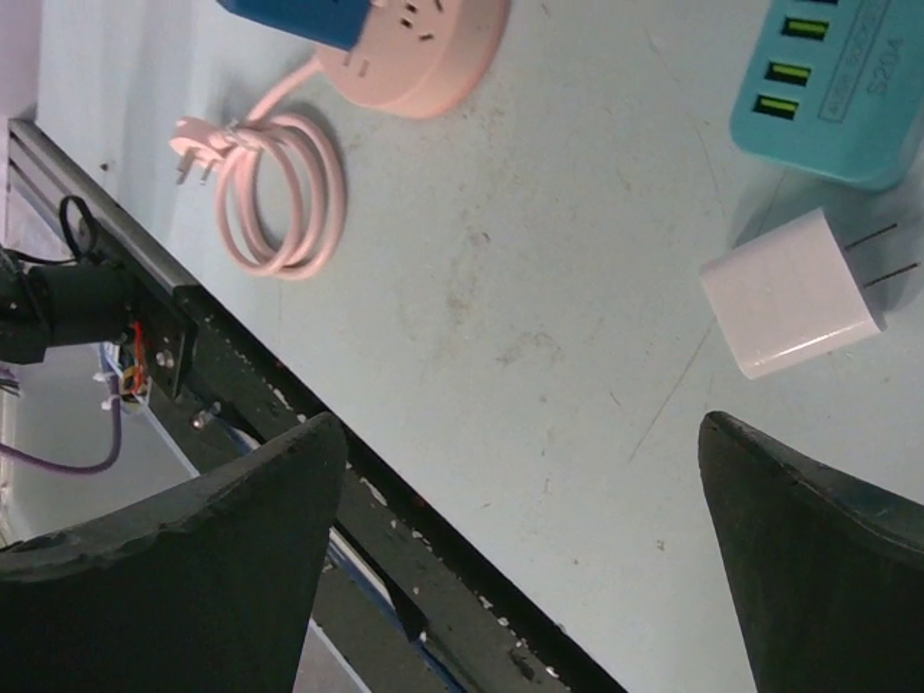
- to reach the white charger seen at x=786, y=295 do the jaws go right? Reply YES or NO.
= YES.
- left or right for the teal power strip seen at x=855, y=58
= right
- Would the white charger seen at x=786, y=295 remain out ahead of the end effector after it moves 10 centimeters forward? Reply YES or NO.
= NO.
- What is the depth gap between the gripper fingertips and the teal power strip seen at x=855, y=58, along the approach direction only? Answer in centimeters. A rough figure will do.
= 9
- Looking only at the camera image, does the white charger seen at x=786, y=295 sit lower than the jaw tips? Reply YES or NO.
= NO.
